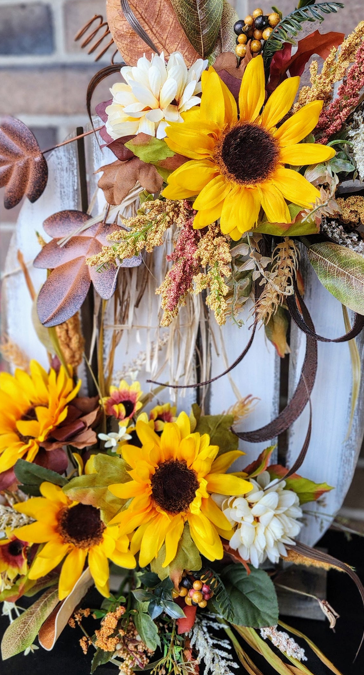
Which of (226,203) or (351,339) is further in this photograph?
(351,339)

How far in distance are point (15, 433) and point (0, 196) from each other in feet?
1.47

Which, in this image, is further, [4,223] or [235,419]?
[4,223]

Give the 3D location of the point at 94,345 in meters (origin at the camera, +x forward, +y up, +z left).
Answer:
(0.69, -0.01, 0.11)

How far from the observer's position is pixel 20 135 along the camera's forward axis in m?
0.58

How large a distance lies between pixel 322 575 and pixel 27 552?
0.37 meters

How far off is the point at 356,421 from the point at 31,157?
0.48 metres

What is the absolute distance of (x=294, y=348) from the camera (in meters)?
0.62

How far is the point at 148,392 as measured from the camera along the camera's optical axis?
2.20 feet

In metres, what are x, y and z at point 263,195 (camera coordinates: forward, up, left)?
(0.46, 0.13, -0.07)

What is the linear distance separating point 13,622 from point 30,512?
122 mm

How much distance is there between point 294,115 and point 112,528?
0.45 m

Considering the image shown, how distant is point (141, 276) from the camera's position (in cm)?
62

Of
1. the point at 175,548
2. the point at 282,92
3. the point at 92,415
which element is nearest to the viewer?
the point at 282,92

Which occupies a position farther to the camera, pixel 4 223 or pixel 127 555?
pixel 4 223

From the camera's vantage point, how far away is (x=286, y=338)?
0.61m

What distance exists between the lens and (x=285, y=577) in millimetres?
703

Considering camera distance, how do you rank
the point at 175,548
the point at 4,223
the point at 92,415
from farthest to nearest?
the point at 4,223, the point at 92,415, the point at 175,548

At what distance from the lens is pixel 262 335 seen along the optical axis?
0.62 metres

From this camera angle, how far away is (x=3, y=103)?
84 centimetres

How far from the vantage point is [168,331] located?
0.63 metres

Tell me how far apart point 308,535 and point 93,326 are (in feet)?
1.25

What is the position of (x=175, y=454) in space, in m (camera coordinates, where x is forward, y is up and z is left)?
(0.57, -0.12, 0.01)
